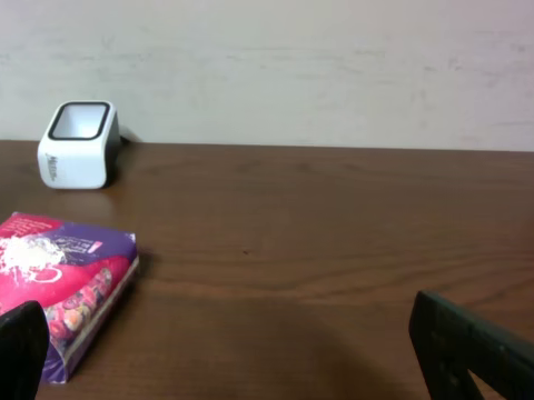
If the image were cropped to keep only x >= width / 2, would the pink-purple package at 58,262 be cut out?
yes
What sign is the pink-purple package at 58,262's horizontal offset from centre if leftward counts as positive, positive or negative?
positive
Looking from the bottom of the picture upward, is the small white box-shaped barcode scanner at 80,145 seen later than the pink-purple package at 58,262?
yes
Moving the small white box-shaped barcode scanner at 80,145 which way, left or right, would make it less off-centre in the picture?
right
Which statement about distance from the camera is false: the small white box-shaped barcode scanner at 80,145 is nearer or the pink-purple package at 58,262 is nearer?
the small white box-shaped barcode scanner is nearer
If a printer prints this photo starting from its top edge, which of the small white box-shaped barcode scanner at 80,145 or the pink-purple package at 58,262 gets printed first?
the small white box-shaped barcode scanner
